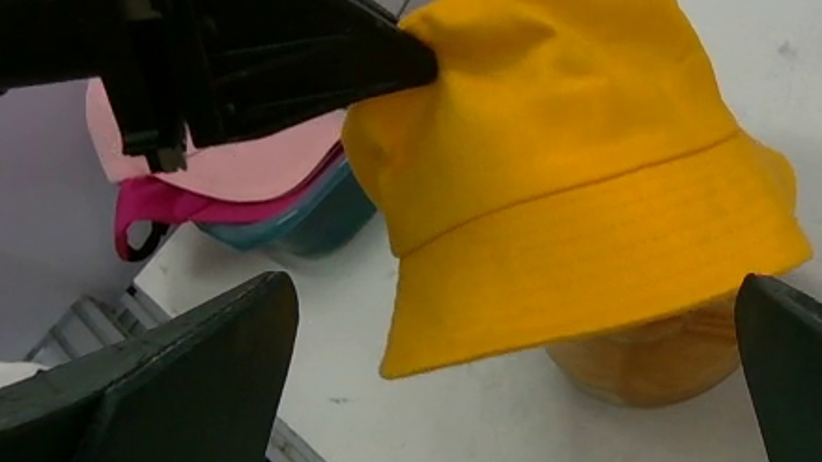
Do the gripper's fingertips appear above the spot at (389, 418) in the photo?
Yes.
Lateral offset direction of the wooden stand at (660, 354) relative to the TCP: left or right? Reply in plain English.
From the hand's current position, the wooden stand at (660, 354) is to the right.
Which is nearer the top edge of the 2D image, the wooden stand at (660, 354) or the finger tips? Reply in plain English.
The finger tips are nearer the top of the 2D image than the wooden stand at (660, 354).
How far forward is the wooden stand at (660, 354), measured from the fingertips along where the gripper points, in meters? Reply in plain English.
The along-axis distance from the fingertips to the wooden stand at (660, 354) works out to 0.124 meters.
